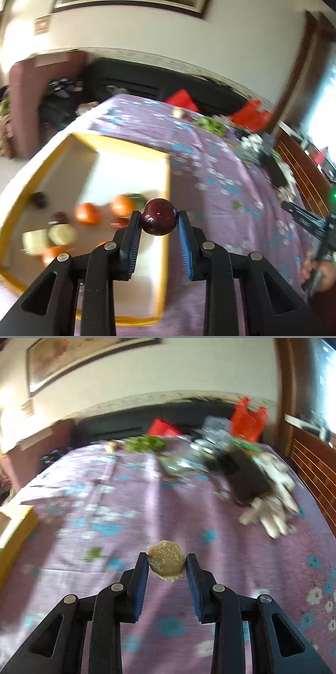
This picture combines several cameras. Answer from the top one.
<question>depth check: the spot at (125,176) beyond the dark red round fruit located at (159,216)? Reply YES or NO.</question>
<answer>YES</answer>
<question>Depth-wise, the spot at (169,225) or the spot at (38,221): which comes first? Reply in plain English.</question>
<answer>For the spot at (169,225) versus the spot at (38,221), closer to the camera is the spot at (169,225).</answer>
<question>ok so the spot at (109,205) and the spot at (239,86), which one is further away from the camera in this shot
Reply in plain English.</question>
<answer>Of the pair the spot at (109,205) and the spot at (239,86), the one farther out is the spot at (239,86).</answer>
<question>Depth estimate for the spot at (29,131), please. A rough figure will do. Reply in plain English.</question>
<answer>The camera is separated from the spot at (29,131) by 92 centimeters.</answer>
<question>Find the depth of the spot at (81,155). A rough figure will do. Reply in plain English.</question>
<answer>In camera coordinates, the spot at (81,155) has a depth of 31 centimeters.</answer>
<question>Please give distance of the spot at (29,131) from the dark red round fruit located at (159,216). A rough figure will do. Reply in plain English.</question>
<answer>A straight line from the spot at (29,131) to the dark red round fruit located at (159,216) would be 144 centimeters long.</answer>
